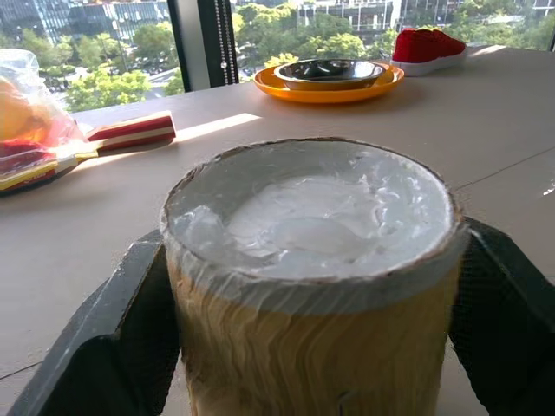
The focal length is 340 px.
Which one is less deep in the scene, the point at (155,293) or the point at (69,205)?
A) the point at (155,293)
B) the point at (69,205)
Answer:
A
Which one is less deep in the scene, the point at (315,203) or the point at (402,33)?
A) the point at (402,33)
B) the point at (315,203)
Answer:
B
Need depth of the point at (466,289) from the camera.
A) 33 mm
B) 151 mm
C) 71 mm
Answer:
C
In the actual world, the point at (155,293) is how far from the point at (495,246)?
A) 68 mm
B) 147 mm
C) 684 mm
D) 318 mm
Answer:
A
What is the distance between the camera and the point at (276,183)?
A) 116 mm
B) 264 mm
C) 77 mm
D) 175 mm
Answer:
C
